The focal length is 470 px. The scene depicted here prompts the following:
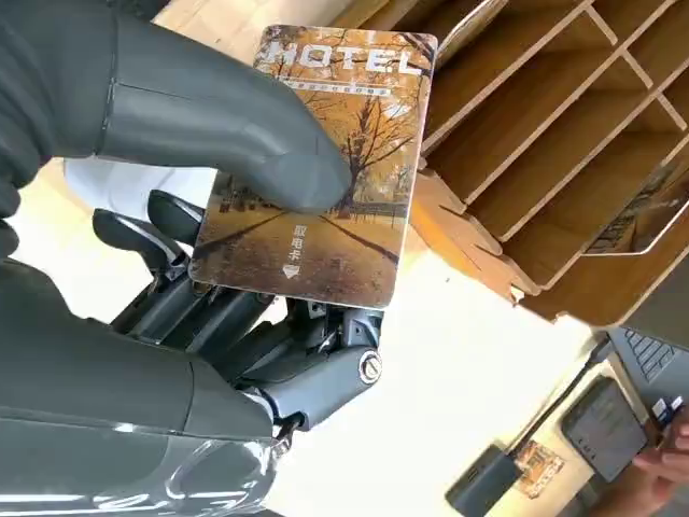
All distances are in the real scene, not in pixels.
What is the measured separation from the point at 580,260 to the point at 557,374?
0.241 meters

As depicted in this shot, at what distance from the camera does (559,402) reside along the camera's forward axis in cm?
42.8

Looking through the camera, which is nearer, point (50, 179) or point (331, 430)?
point (50, 179)

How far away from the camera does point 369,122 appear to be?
122 mm

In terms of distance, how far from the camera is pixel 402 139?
12.0 cm

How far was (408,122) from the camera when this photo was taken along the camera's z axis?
12.1 cm

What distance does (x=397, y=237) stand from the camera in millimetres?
116

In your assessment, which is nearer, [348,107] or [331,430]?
[348,107]

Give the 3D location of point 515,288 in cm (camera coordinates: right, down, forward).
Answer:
(8.8, 1.5, 24.0)

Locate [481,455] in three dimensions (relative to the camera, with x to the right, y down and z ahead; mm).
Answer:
(123, 177, 418)

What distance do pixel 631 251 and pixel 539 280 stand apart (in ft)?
0.123

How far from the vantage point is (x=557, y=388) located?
0.430 m

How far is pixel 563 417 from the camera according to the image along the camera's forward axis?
445 millimetres

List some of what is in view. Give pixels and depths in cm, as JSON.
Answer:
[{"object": "hotel card", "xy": [373, 162], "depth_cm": 12.0}]

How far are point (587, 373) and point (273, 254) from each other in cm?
41.3

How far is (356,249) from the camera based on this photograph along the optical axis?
4.58 inches

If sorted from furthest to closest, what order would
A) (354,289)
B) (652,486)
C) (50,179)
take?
(652,486)
(50,179)
(354,289)

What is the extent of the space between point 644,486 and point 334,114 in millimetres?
578
